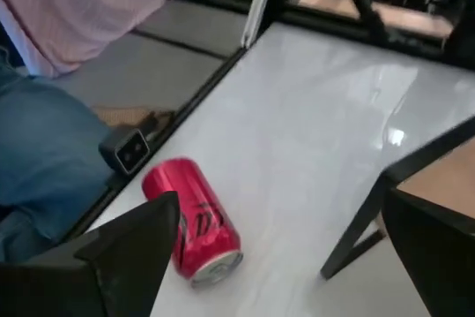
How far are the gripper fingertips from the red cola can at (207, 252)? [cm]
~15.9 cm
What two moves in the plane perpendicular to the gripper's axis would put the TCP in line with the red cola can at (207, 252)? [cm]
5.2 cm left / 10.7 cm down
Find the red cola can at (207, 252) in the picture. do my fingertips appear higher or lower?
higher
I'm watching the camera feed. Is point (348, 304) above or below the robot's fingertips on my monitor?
below
